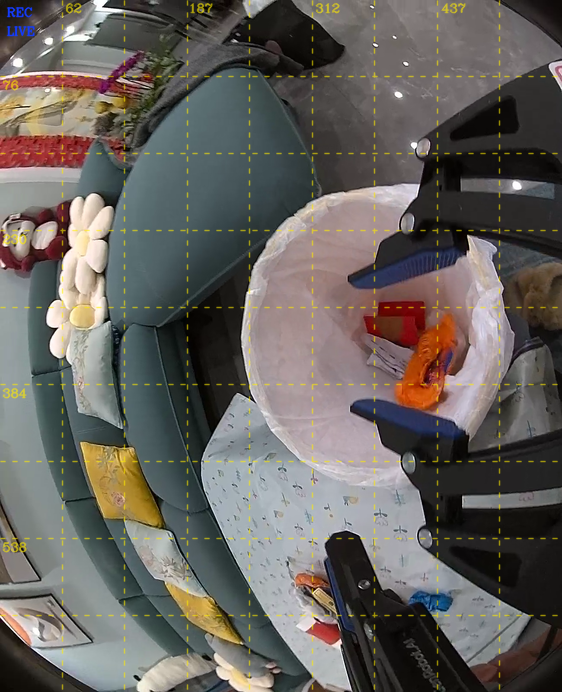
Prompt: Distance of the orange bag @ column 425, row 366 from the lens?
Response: 12.8 inches

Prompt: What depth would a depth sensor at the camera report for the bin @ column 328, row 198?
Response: 8.1 inches

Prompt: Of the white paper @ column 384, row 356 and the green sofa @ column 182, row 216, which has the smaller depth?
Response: the white paper

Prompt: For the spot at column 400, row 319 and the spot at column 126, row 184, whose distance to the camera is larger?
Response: the spot at column 126, row 184

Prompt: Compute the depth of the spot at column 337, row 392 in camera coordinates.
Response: 13.4 inches

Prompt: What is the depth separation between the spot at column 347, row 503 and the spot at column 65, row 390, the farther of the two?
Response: 30.8 inches

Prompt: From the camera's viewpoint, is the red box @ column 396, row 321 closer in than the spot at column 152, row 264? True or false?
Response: true

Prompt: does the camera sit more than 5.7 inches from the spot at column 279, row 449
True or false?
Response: true

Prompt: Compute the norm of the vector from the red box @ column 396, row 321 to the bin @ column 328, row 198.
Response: 9.4 inches

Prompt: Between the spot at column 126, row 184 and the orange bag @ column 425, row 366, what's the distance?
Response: 46.7 inches

